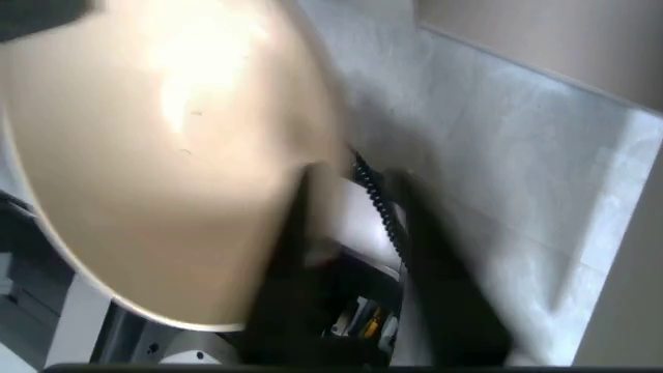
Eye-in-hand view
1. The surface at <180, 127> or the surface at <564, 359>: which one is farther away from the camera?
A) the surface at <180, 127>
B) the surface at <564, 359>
B
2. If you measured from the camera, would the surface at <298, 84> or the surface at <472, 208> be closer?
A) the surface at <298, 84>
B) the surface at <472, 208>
A
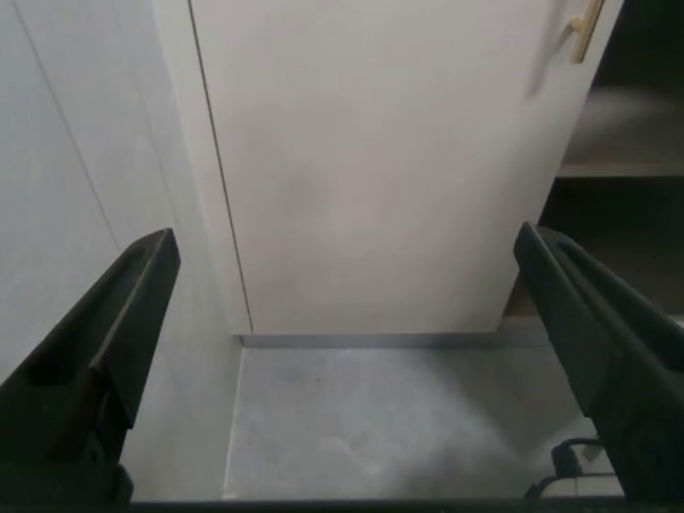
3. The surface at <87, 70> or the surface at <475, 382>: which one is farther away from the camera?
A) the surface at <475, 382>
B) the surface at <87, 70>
A
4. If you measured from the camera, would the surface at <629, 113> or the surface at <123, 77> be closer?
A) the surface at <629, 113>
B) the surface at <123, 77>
B
